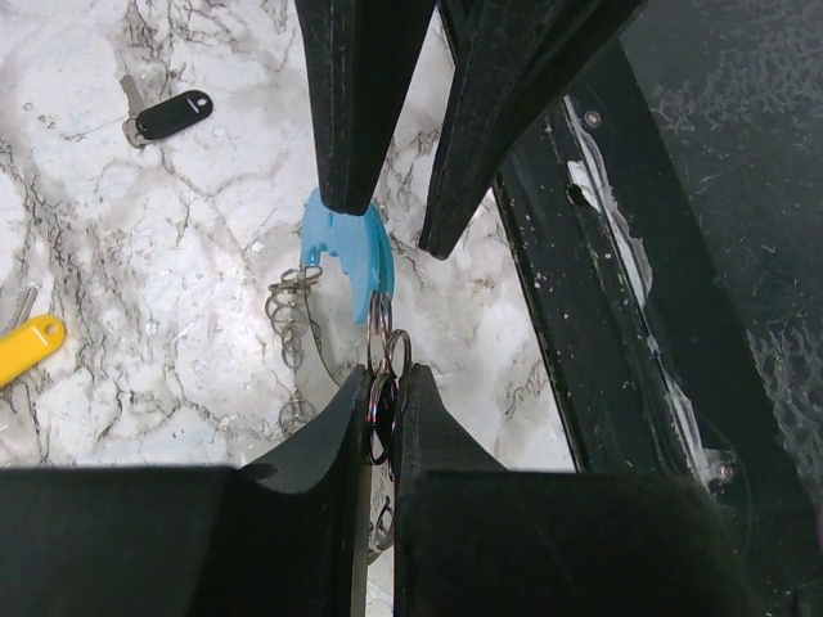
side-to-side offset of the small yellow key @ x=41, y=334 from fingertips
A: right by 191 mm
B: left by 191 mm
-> B
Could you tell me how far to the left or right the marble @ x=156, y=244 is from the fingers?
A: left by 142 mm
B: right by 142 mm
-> A
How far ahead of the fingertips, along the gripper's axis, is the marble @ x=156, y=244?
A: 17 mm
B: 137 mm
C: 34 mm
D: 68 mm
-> B
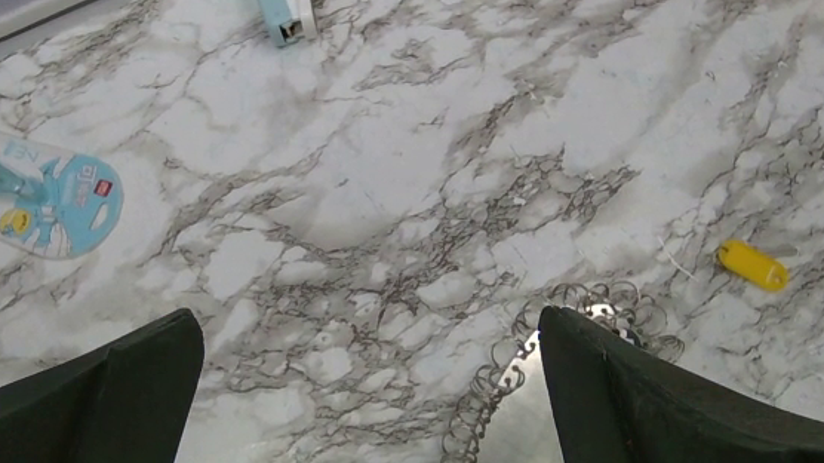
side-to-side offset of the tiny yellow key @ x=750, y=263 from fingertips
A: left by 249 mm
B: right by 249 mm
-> B
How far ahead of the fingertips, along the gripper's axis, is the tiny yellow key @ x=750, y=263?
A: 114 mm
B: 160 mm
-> B
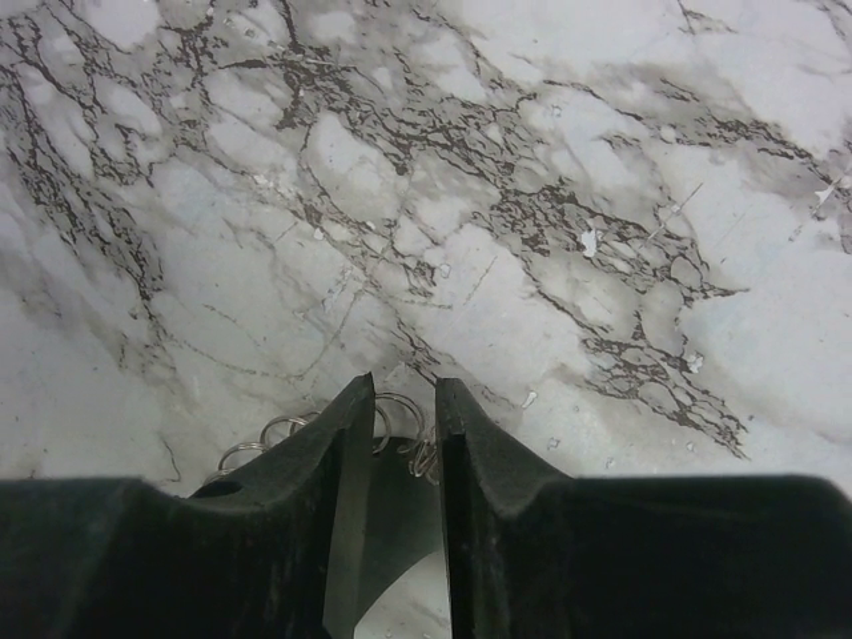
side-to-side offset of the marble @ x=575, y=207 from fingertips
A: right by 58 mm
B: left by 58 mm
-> A
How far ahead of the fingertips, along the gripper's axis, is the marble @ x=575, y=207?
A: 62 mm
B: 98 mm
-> A
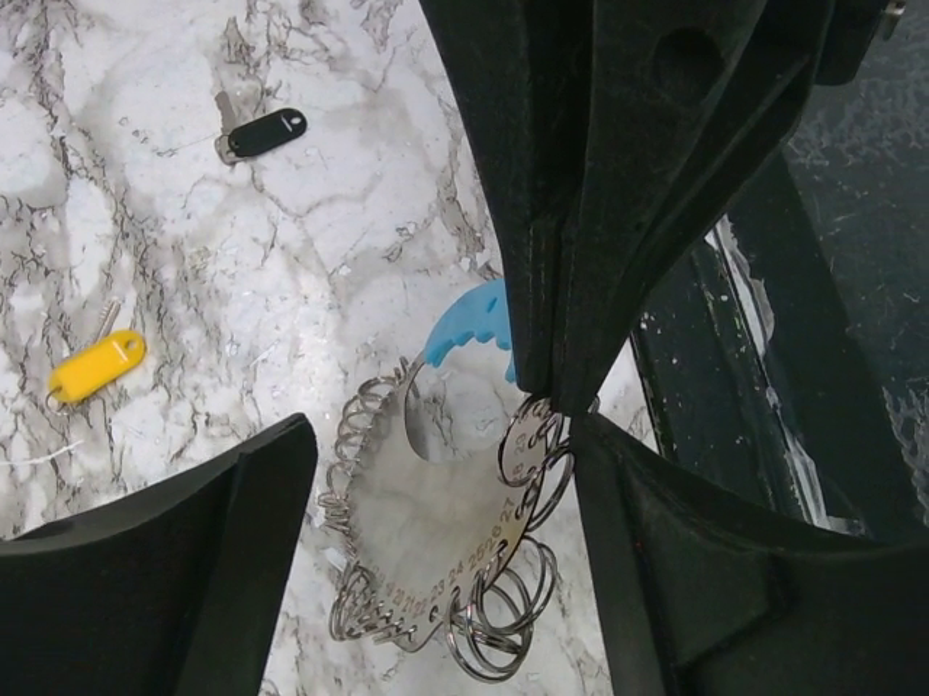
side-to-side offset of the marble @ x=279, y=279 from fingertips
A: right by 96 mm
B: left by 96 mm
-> B
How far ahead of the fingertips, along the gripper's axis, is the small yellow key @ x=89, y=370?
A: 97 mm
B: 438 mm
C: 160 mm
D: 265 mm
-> A
